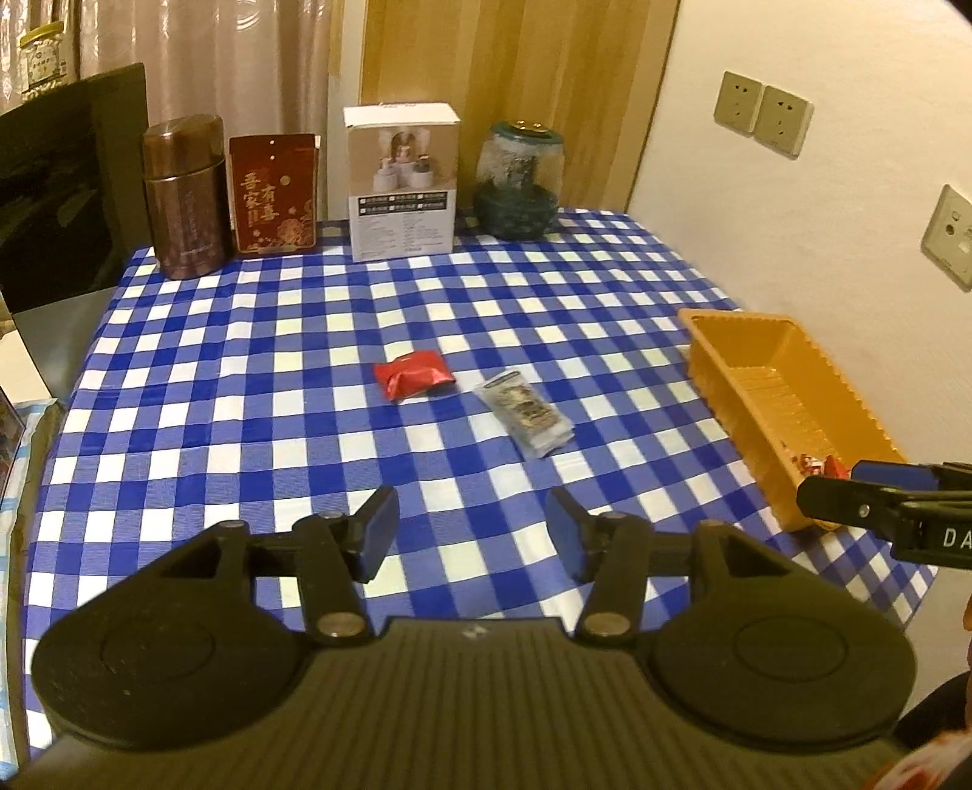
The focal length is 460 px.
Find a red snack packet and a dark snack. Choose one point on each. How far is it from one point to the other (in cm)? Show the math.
Red snack packet: pixel (412, 378), depth ≈ 39.1 cm
Dark snack: pixel (525, 415), depth ≈ 36.7 cm
Difference across the image ≈ 9.9 cm
Depth difference = 39.1 - 36.7 = 2.4 cm
Straight-line distance = √(difference across the image² + depth difference²) = √(9.9² + 2.4²) = 10.2 cm
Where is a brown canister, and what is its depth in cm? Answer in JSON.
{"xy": [181, 195], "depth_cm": 41.8}
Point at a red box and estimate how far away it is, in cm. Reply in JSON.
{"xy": [274, 193], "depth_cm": 48.1}
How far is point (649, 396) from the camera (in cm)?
43.3
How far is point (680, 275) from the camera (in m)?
0.640
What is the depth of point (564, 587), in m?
0.283
